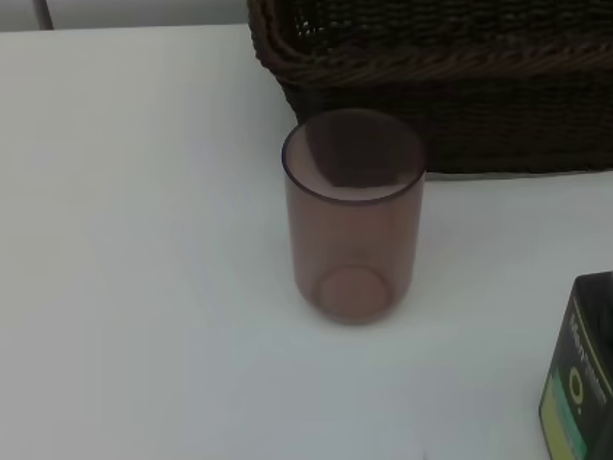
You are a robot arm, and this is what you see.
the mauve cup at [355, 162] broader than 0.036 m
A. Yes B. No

A. Yes

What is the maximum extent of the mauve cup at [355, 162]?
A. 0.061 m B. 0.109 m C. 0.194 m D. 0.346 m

B. 0.109 m

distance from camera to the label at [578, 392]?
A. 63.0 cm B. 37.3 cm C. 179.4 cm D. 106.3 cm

B. 37.3 cm

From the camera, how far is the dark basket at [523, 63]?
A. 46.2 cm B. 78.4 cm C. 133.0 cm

A. 46.2 cm

